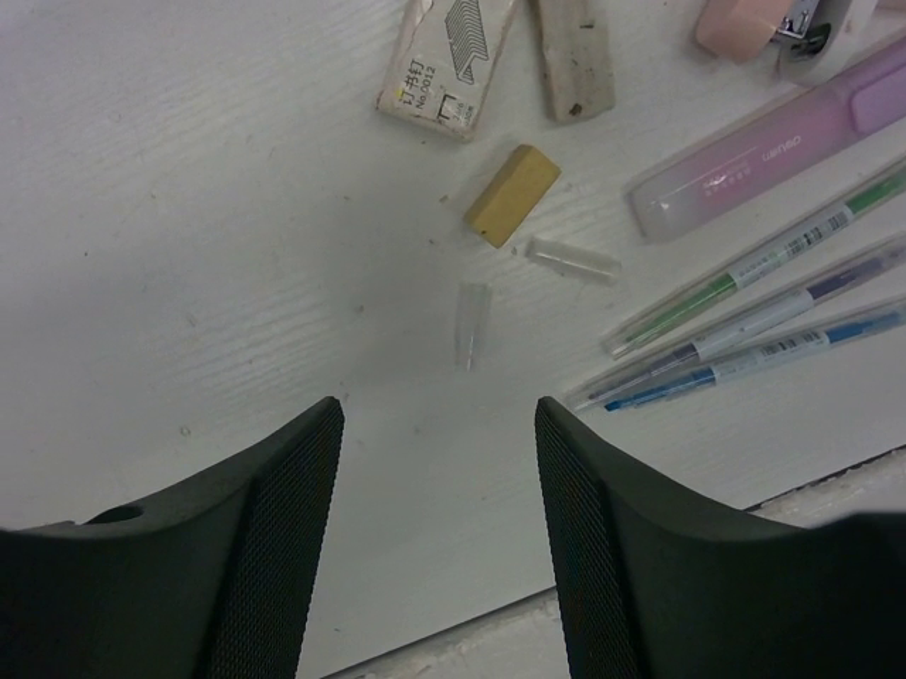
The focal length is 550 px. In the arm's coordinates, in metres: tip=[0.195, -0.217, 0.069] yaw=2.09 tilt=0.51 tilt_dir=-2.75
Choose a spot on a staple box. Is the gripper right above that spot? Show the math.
Staple box: pixel (450, 64)
Going straight down, the gripper lands at: (425, 349)
Offset right in the image: about 0.008 m
Offset up in the image: about 0.097 m
Image right, in the arm's axes = (cos(yaw), sin(yaw)) = (cos(2.09), sin(2.09)) = (-0.496, 0.868)
Image up, in the arm's axes = (-sin(yaw), cos(yaw)) = (-0.868, -0.496)
Move = offset right * image right + offset up * image up = 0.008 * (-0.496, 0.868) + 0.097 * (-0.868, -0.496) = (-0.088, -0.041) m
New position = tip + move = (0.195, -0.217) + (-0.088, -0.041) = (0.107, -0.258) m
Distance to move = sqrt((-0.088)^2 + (-0.041)^2) = 0.097 m
Lined up (within 0.02 m)? 0.097 >= 0.02, so no
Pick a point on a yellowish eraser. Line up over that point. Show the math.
Yellowish eraser: pixel (513, 195)
Going straight down, the gripper lands at: (425, 349)
Offset right in the image: about 0.028 m
Offset up in the image: about 0.059 m
Image right, in the arm's axes = (cos(yaw), sin(yaw)) = (cos(2.09), sin(2.09)) = (-0.496, 0.868)
Image up, in the arm's axes = (-sin(yaw), cos(yaw)) = (-0.868, -0.496)
Move = offset right * image right + offset up * image up = 0.028 * (-0.496, 0.868) + 0.059 * (-0.868, -0.496) = (-0.065, -0.005) m
New position = tip + move = (0.195, -0.217) + (-0.065, -0.005) = (0.130, -0.222) m
Distance to move = sqrt((-0.065)^2 + (-0.005)^2) = 0.065 m
Lined up to begin with (within 0.02 m)? 0.065 >= 0.02, so no
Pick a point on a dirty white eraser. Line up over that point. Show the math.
Dirty white eraser: pixel (574, 57)
Going straight down, the gripper lands at: (425, 349)
Offset right in the image: about 0.047 m
Offset up in the image: about 0.100 m
Image right, in the arm's axes = (cos(yaw), sin(yaw)) = (cos(2.09), sin(2.09)) = (-0.496, 0.868)
Image up, in the arm's axes = (-sin(yaw), cos(yaw)) = (-0.868, -0.496)
Move = offset right * image right + offset up * image up = 0.047 * (-0.496, 0.868) + 0.100 * (-0.868, -0.496) = (-0.110, -0.009) m
New position = tip + move = (0.195, -0.217) + (-0.110, -0.009) = (0.085, -0.226) m
Distance to move = sqrt((-0.110)^2 + (-0.009)^2) = 0.110 m
Lined up to begin with (within 0.02 m)? 0.110 >= 0.02, so no
